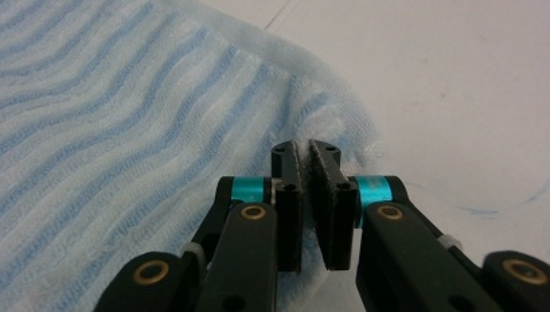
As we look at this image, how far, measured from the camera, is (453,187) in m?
0.112

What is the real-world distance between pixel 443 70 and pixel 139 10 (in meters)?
0.147

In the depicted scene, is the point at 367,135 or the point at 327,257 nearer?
the point at 327,257

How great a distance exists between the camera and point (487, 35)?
13.7 centimetres

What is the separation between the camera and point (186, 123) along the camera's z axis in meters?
0.103

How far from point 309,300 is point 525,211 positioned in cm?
8.8

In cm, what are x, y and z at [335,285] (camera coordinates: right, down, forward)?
(1.8, 3.9, 8.7)

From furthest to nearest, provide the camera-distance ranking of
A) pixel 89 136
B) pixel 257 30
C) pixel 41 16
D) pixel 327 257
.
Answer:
pixel 41 16 → pixel 257 30 → pixel 89 136 → pixel 327 257

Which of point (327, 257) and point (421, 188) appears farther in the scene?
point (421, 188)

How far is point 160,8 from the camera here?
0.144m

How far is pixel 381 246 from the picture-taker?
61mm

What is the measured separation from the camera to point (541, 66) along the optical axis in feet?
0.427

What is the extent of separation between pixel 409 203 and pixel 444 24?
107 millimetres

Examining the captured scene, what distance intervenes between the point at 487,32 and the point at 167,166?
0.506ft

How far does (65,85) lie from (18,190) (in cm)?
4.9

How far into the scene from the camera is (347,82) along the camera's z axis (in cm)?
12.7

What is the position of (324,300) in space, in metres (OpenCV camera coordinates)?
(0.015, 0.043, 0.086)

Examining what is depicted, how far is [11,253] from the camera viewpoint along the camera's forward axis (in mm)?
85

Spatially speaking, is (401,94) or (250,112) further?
(401,94)

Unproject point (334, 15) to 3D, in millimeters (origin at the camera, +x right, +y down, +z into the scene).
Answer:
(29, -69, 143)

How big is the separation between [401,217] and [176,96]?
85 millimetres

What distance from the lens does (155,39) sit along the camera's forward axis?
13.5 cm

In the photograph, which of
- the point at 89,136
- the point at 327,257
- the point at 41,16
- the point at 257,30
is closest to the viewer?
the point at 327,257
